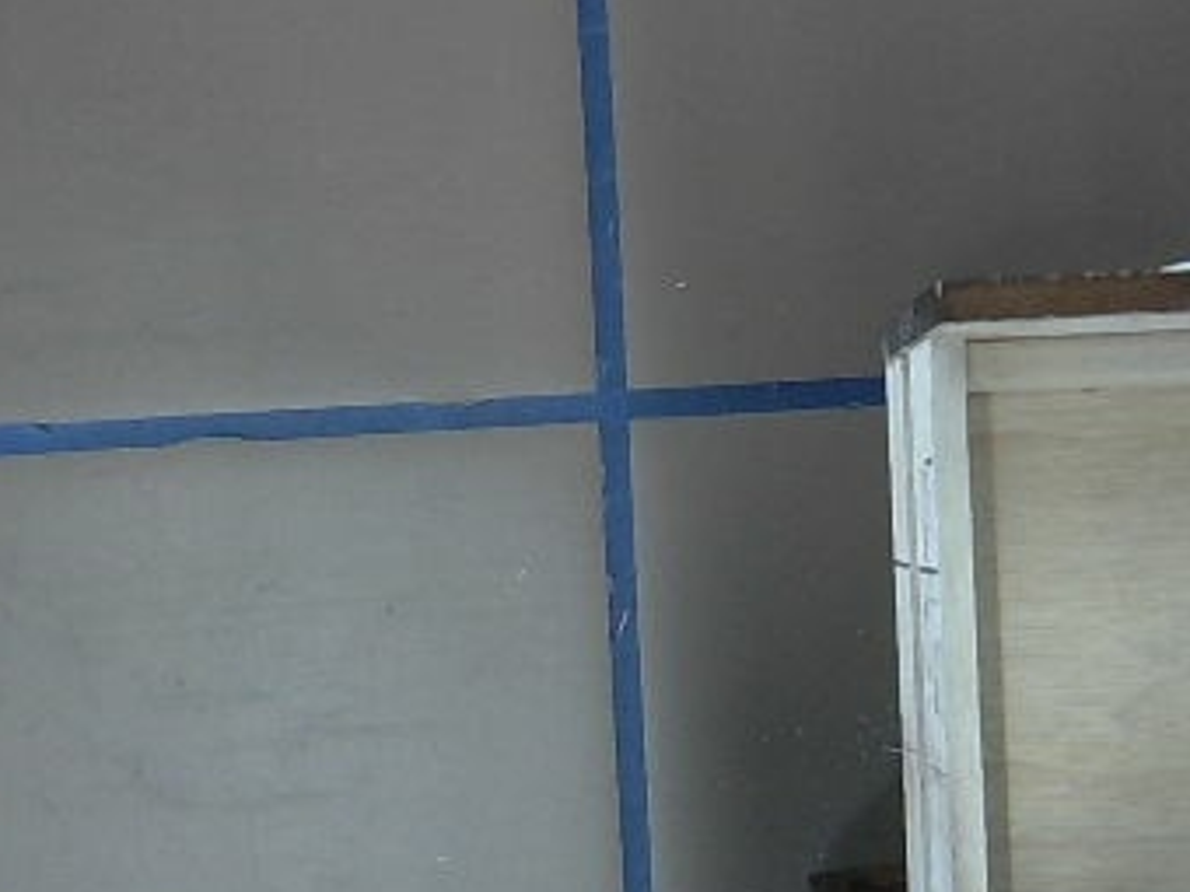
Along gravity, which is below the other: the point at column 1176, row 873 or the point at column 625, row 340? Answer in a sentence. It's the point at column 625, row 340.
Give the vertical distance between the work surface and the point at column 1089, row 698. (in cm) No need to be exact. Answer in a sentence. Its height is 12 cm.
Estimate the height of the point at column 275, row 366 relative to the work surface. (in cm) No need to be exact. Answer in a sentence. It's 0 cm up.
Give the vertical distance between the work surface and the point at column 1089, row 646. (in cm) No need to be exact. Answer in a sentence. Its height is 12 cm.
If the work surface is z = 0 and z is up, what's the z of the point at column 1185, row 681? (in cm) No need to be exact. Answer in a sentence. Its height is 12 cm.
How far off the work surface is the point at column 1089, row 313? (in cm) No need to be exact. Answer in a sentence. Its height is 18 cm.
